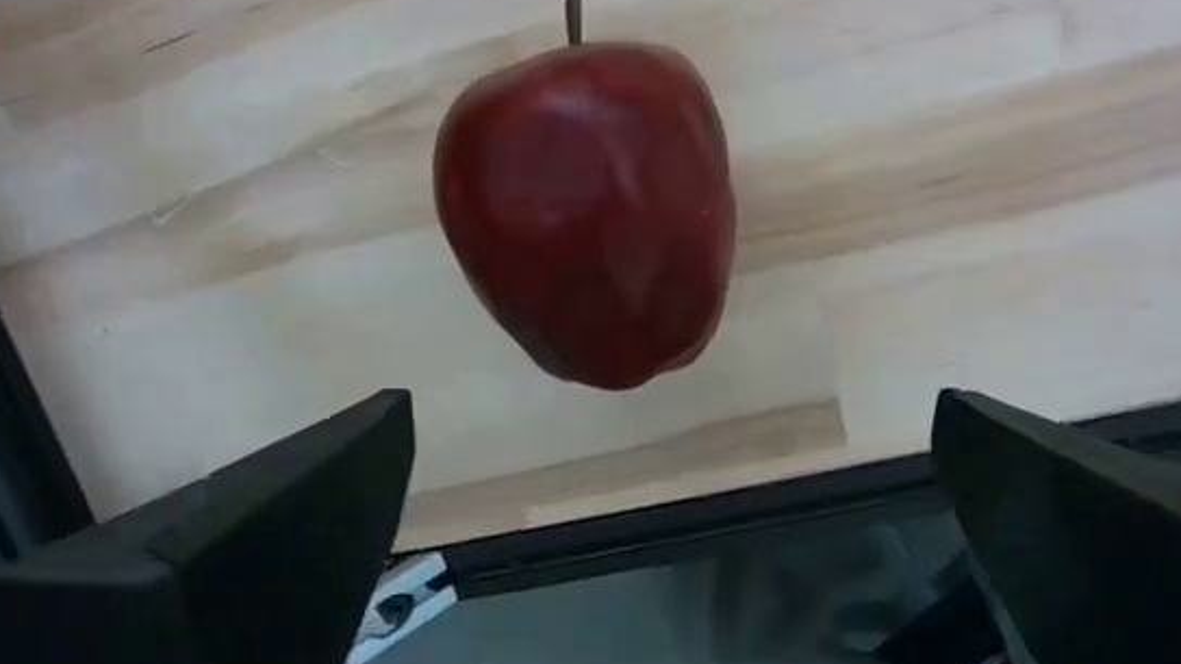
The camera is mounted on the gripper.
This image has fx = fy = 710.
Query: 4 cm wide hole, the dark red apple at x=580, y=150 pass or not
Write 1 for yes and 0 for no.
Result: 0
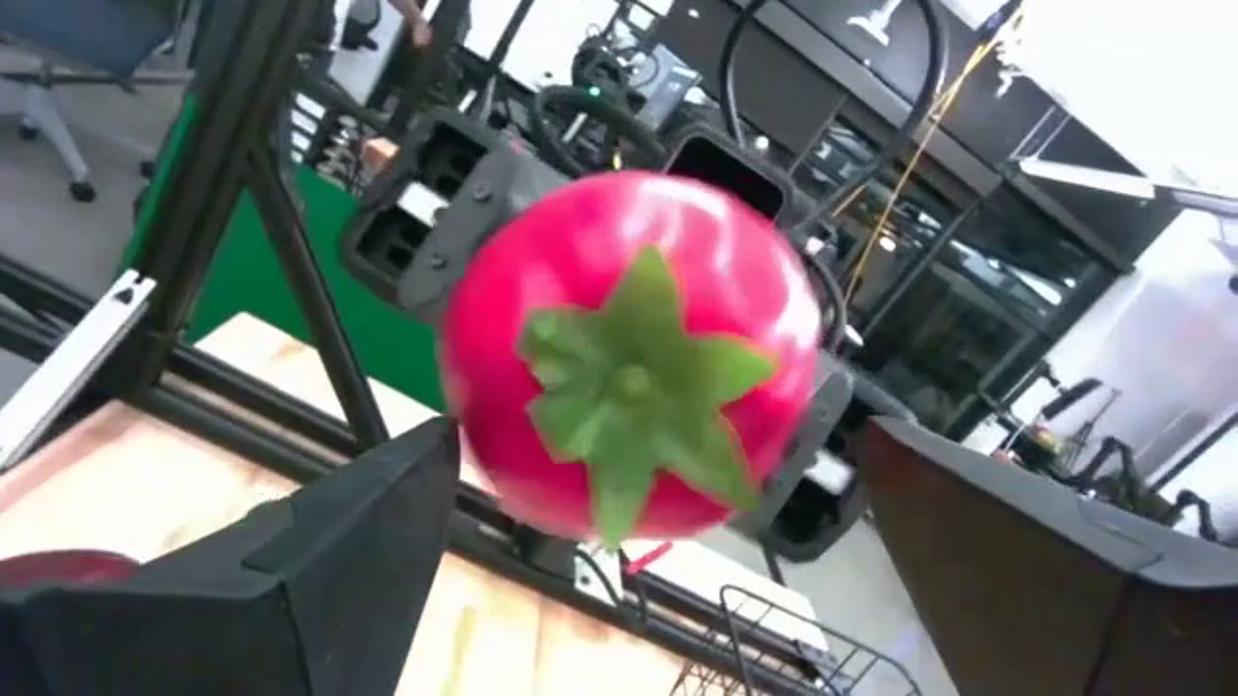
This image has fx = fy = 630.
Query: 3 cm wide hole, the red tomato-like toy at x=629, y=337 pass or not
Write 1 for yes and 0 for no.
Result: 0
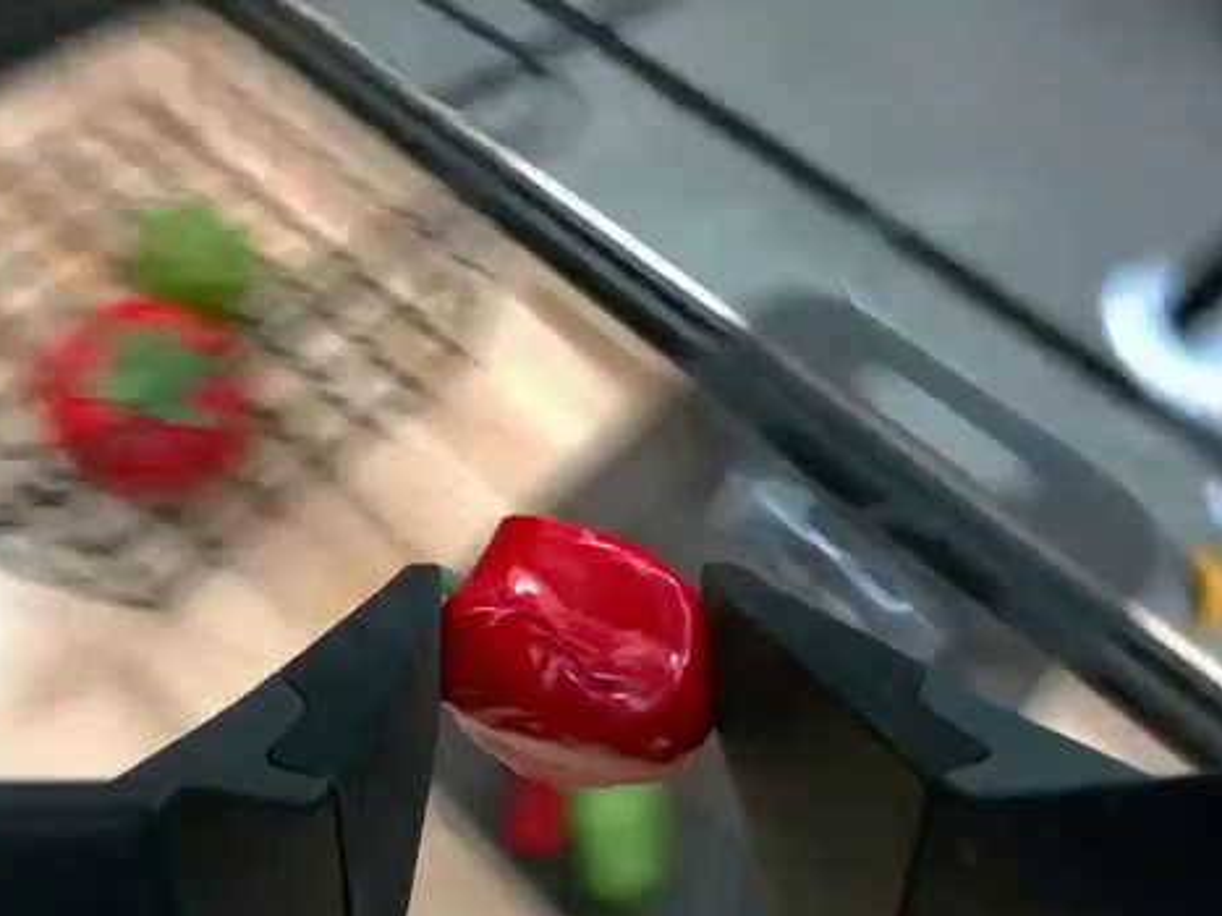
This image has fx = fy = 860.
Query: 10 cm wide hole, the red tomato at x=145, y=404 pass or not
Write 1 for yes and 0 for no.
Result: 1
